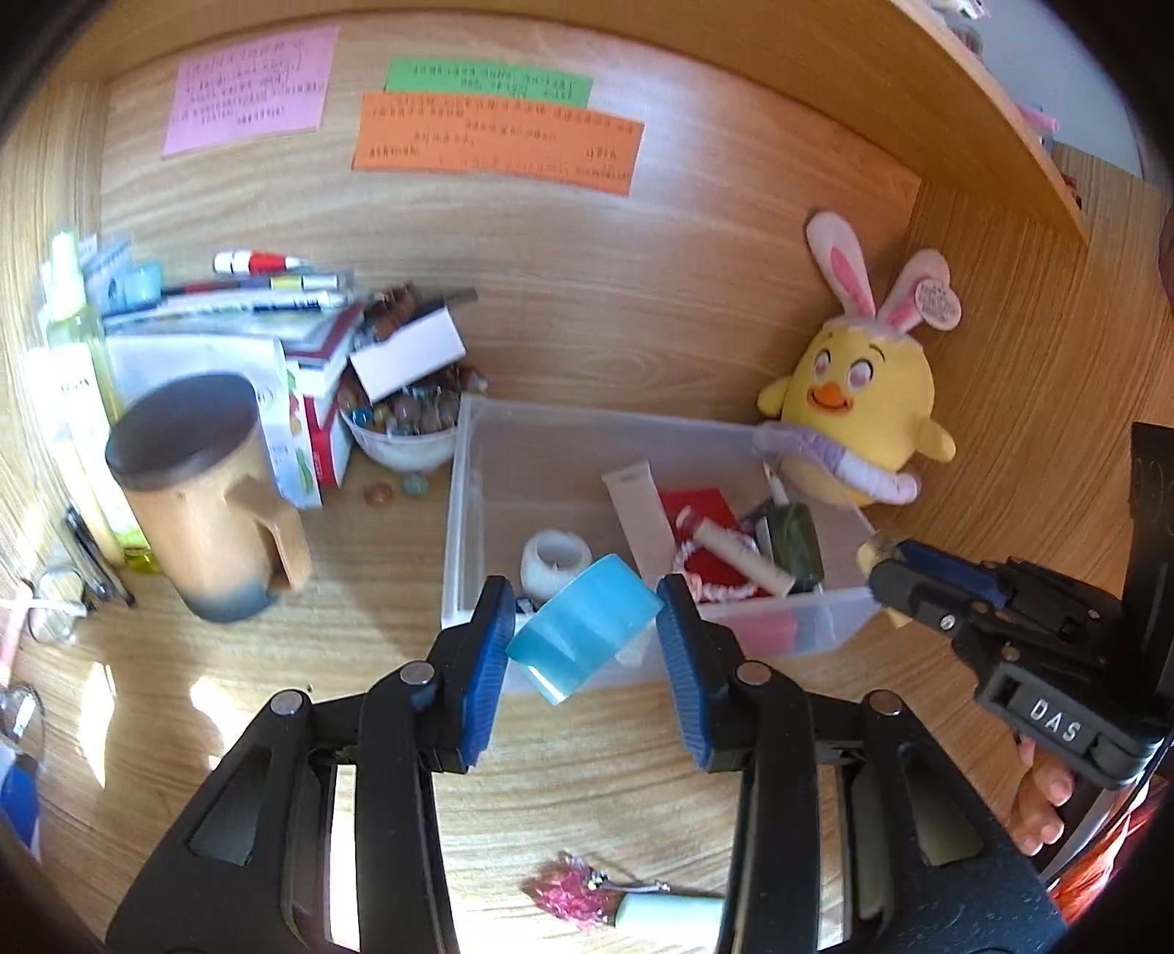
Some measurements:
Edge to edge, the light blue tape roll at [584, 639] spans 20 millimeters.
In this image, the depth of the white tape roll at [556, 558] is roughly 256 millimeters.
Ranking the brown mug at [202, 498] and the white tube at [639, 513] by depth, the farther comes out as the white tube.
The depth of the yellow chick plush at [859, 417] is 325 millimeters.
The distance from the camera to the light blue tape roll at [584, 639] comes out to 94 millimeters.
